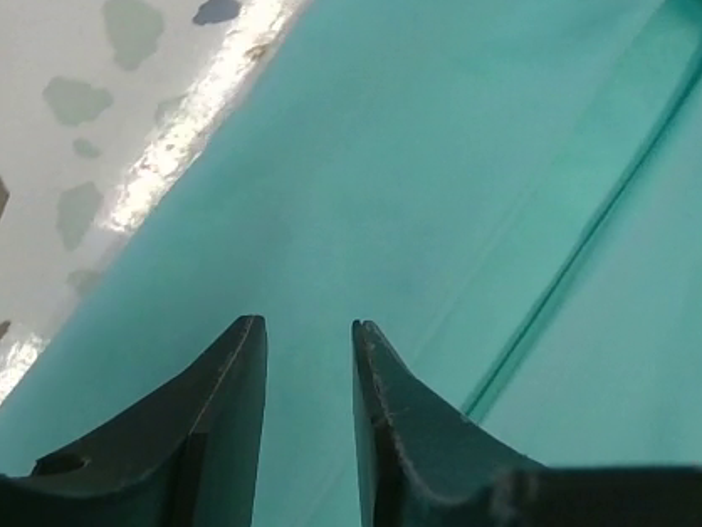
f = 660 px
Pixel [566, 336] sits 243 mm from the camera.
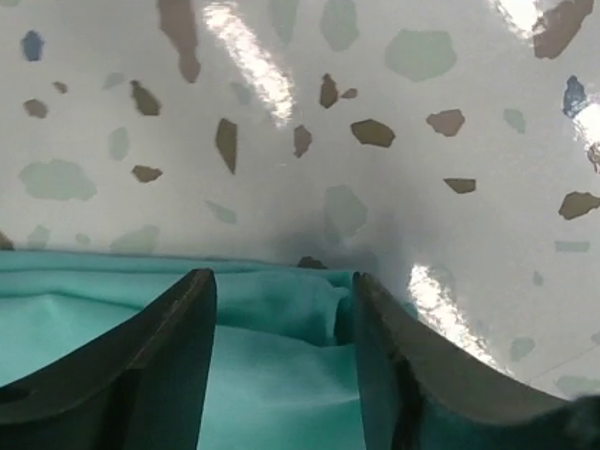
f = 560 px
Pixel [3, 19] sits 181 mm from the camera.
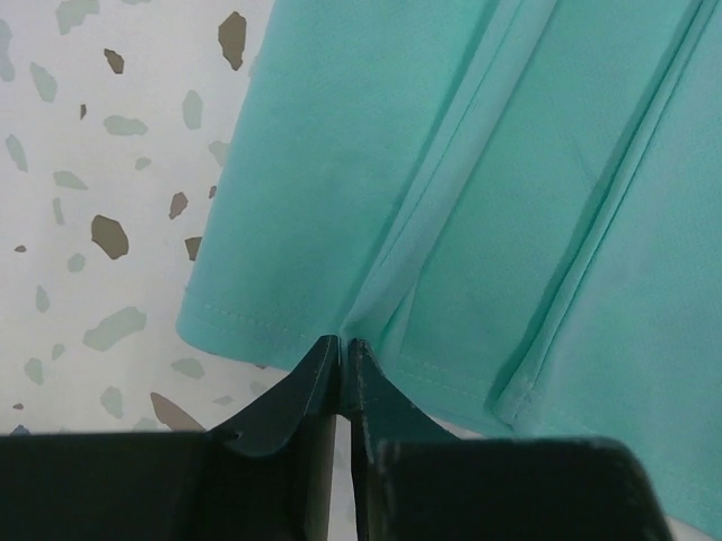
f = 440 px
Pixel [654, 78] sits 142 mm from the camera.
